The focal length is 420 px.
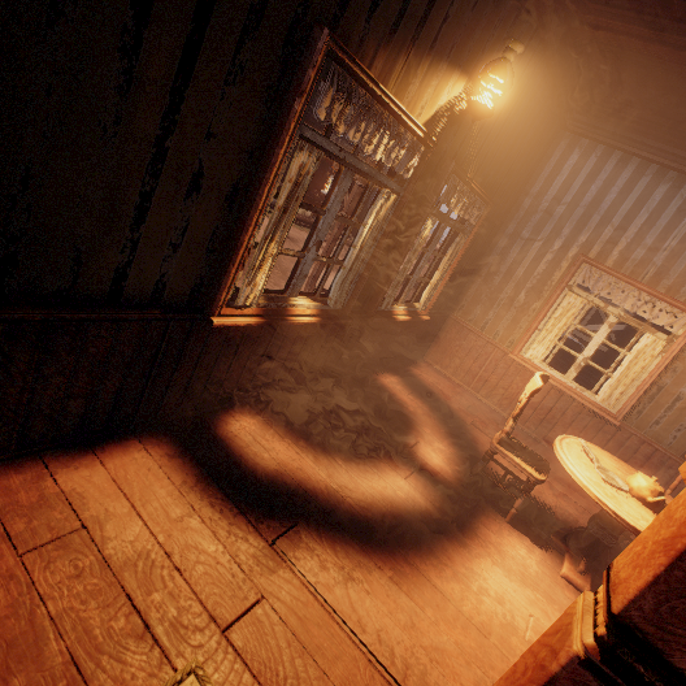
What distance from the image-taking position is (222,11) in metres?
1.66

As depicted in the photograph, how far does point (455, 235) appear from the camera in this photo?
508 centimetres

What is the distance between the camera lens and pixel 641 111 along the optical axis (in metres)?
4.41

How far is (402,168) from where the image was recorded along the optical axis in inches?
122

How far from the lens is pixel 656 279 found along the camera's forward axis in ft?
16.6

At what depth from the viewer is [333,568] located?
239 cm

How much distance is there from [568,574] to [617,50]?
453 cm

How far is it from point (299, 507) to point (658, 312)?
4968 millimetres

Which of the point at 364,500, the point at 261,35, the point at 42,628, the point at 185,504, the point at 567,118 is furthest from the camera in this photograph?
the point at 567,118

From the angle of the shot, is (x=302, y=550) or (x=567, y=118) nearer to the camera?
(x=302, y=550)

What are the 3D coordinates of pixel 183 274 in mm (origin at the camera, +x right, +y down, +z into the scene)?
(-863, -371, 2275)

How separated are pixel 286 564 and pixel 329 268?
210 centimetres

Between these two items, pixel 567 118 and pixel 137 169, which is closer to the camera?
pixel 137 169

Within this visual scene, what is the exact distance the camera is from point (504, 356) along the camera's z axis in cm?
604

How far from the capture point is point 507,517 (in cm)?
364

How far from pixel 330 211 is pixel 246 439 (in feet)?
5.70

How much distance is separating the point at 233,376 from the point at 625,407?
4953 mm

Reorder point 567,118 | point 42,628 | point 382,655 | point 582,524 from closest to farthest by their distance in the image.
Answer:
point 42,628 → point 382,655 → point 582,524 → point 567,118

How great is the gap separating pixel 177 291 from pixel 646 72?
178 inches

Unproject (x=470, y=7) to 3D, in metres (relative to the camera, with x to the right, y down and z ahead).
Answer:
(0.86, -2.26, 2.75)

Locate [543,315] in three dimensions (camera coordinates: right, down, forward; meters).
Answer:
(2.79, -0.39, 5.69)

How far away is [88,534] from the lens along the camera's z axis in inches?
77.0
